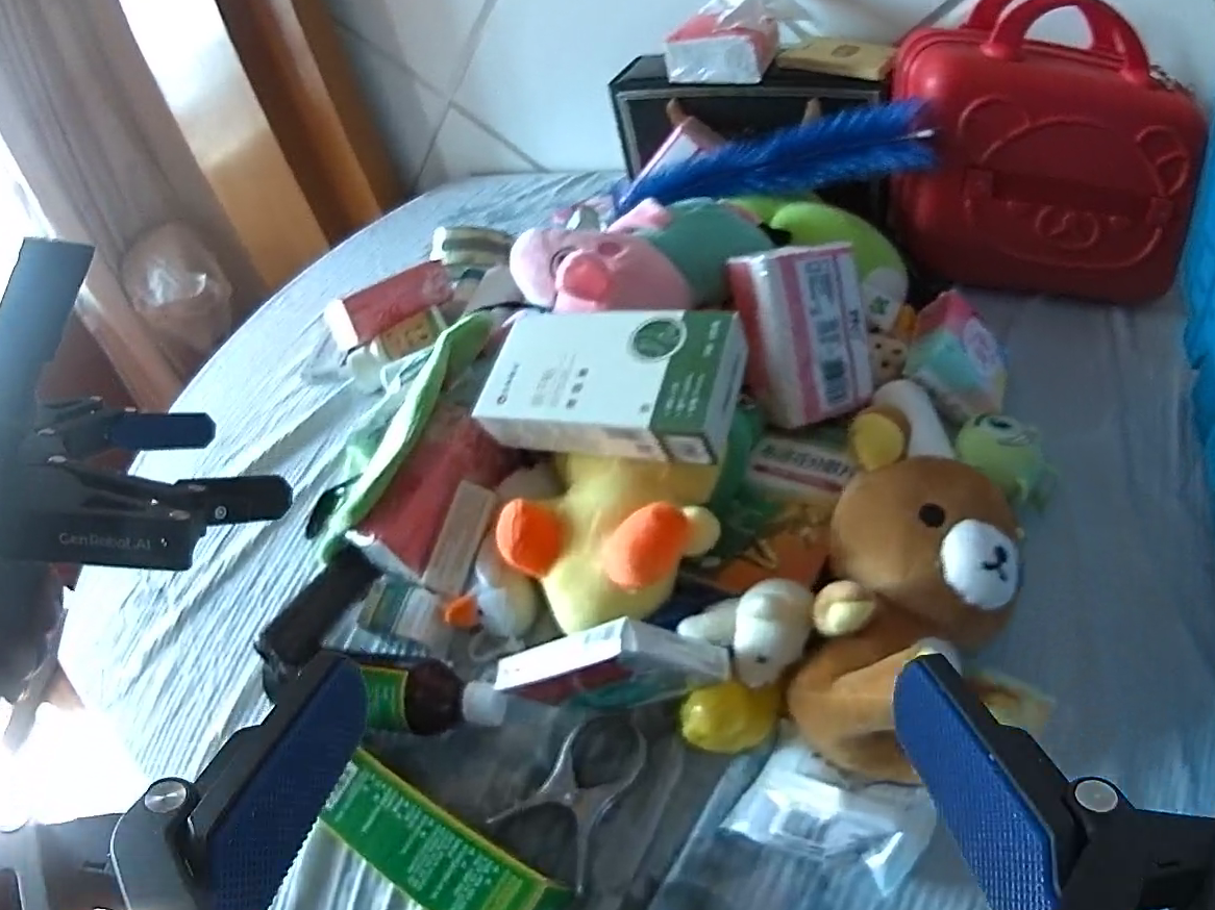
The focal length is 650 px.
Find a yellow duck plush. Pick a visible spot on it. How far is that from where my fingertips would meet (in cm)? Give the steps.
Where the fingertips would meet: pixel (640, 643), depth ≈ 12.9 cm
Yellow duck plush: pixel (605, 547), depth ≈ 33.9 cm
Forward = object depth - fingertip depth = 33.9 - 12.9 = 21.0 cm
Right of the fingertips ≈ -1.7 cm
Down from the fingertips ≈ 0.6 cm
Total distance = sqrt(forward^2 + right^2 + down^2) = sqrt(21.0^2 + (-1.7)^2 + 0.6^2) = 21.1 cm
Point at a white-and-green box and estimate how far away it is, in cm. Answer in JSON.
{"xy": [629, 382], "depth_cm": 33.3}
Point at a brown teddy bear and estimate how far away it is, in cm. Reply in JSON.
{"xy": [924, 537], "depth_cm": 29.6}
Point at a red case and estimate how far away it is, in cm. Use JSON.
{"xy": [1063, 184], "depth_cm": 42.5}
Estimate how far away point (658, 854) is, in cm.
30.9
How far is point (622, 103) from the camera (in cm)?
59.7
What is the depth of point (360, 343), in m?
0.59
